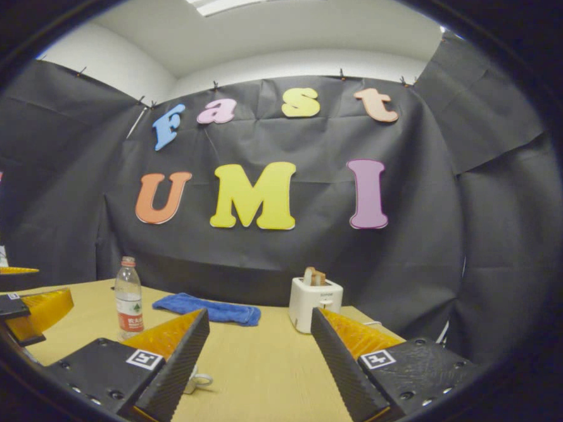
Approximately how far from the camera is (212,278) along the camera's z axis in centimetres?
72.5

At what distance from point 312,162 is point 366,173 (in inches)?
8.86

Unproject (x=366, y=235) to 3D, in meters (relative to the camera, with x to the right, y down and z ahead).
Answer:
(0.313, 0.098, 0.689)

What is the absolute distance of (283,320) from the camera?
0.576m

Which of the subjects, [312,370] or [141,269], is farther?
[141,269]

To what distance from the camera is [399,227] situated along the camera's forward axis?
66.7 centimetres

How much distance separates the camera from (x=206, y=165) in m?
0.882

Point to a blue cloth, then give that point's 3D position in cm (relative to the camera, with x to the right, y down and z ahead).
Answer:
(214, 309), at (-21.7, 37.3, 56.7)

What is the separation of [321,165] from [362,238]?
14.22 inches

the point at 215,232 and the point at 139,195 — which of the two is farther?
the point at 139,195

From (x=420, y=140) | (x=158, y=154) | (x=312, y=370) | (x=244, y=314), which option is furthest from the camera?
(x=158, y=154)

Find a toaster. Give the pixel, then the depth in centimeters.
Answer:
[315, 303], 47.1 centimeters

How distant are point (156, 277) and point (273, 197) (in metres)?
0.662

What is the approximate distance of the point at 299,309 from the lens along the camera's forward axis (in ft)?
1.621

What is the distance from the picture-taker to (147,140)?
3.262 ft

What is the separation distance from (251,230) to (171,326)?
0.669 meters

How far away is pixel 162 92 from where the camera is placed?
1.372 metres

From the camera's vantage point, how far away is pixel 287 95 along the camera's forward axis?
946mm

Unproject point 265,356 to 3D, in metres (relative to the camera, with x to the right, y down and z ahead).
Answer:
(-0.027, 0.367, 0.337)
